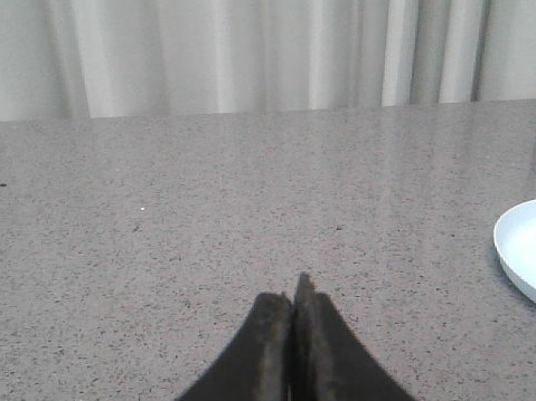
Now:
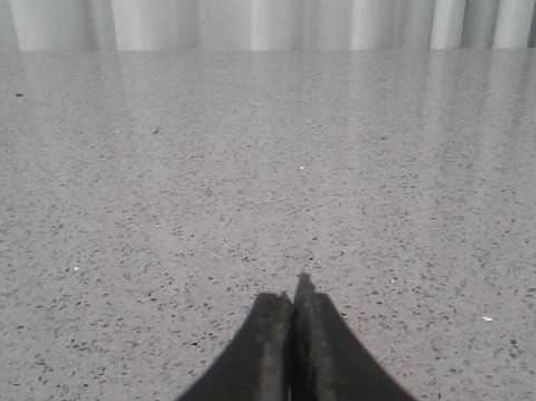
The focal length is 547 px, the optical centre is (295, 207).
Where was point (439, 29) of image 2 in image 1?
[390, 85]
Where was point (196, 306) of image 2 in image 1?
out of view
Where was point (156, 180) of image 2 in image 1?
[139, 290]
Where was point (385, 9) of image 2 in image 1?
[340, 69]
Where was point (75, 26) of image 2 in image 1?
[48, 95]
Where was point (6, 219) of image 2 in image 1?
[11, 346]
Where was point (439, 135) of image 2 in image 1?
[386, 221]
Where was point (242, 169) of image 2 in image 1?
[215, 272]
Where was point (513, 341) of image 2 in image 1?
out of view
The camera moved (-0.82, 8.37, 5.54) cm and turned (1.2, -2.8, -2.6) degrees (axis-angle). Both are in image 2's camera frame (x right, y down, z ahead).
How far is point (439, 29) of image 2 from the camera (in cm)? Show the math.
Match in image 1: (390, 85)
Lens distortion: small
Without the rotation = (390, 85) rotated by (-1.2, 2.8, 2.6) degrees = (423, 101)
Shift in y = 101 − 29 = 72 px
Pixels from centre = 101 − 207 = -106 px
Depth = (focal length × move down − pixels from centre × move ahead) ÷ shift = (547 × 8.37 − (-106) × 5.54) ÷ 72 = (4578.39 − (-587.24)) ÷ 72 = 5165.63 ÷ 72 = 71.7 cm
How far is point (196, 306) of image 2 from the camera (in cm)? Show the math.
Match in image 1: out of view, so can't triangulate
Depth by eye ≈ 24.1 cm
